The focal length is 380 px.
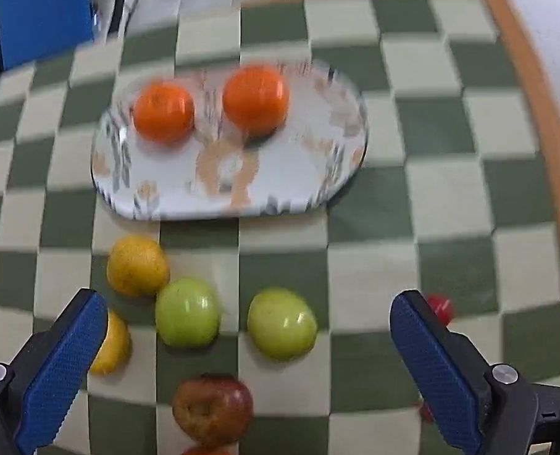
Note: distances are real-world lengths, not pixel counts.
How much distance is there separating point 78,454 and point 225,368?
205 mm

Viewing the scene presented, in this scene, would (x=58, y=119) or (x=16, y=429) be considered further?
(x=58, y=119)

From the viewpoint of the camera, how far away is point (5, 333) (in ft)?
1.172

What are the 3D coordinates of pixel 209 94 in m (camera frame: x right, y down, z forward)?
(-0.073, -0.139, 0.377)

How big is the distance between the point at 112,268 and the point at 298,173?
19.0 cm

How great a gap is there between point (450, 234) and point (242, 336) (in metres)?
0.209

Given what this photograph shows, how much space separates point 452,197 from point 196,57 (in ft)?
1.055

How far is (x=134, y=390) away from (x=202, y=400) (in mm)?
103

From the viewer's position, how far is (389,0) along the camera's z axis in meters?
0.394

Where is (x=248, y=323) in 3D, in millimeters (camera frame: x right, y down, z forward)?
(-24, 78, 300)

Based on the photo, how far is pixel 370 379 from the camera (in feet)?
1.012

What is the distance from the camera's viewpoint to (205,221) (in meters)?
0.359

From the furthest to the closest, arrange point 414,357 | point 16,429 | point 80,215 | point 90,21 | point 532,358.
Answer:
1. point 90,21
2. point 80,215
3. point 532,358
4. point 414,357
5. point 16,429

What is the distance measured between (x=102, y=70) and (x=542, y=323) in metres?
0.581

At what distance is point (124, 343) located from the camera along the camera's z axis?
0.316 m

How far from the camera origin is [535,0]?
46.61 inches

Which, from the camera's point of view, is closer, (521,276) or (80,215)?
(521,276)

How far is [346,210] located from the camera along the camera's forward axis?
345 mm

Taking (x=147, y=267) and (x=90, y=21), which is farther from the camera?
(x=90, y=21)

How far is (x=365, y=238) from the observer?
0.337 m

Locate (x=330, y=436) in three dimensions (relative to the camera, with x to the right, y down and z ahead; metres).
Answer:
(0.048, 0.186, 0.300)

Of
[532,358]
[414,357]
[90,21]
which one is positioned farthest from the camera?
[90,21]

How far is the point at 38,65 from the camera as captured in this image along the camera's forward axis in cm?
44.8
